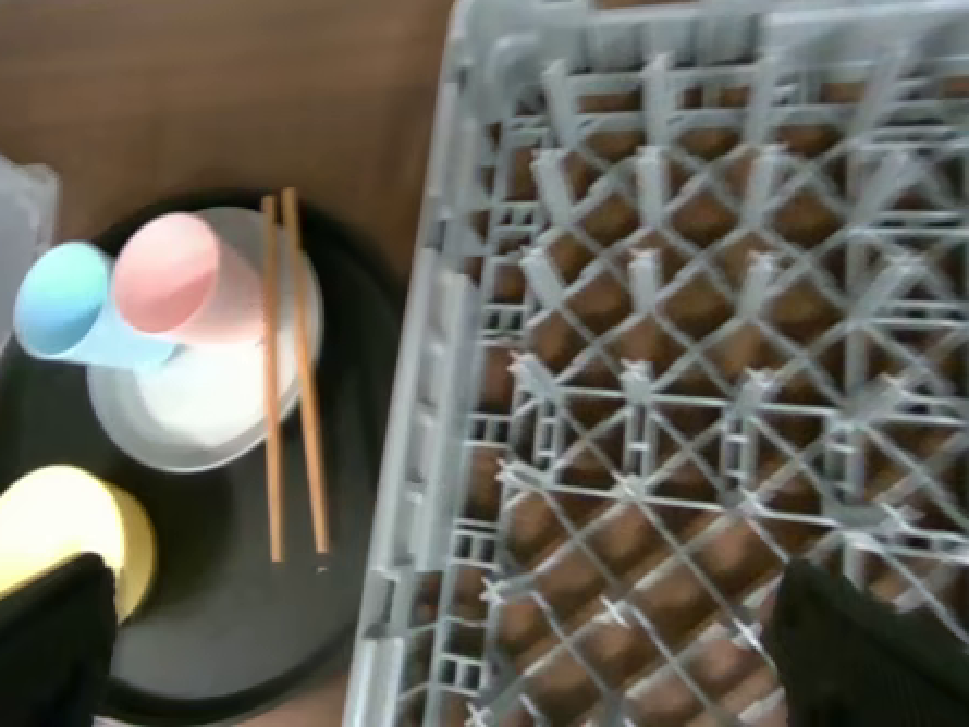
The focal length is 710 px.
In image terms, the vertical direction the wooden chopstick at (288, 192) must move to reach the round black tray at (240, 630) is down.
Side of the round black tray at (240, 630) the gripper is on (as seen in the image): right
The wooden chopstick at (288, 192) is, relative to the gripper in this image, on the left.
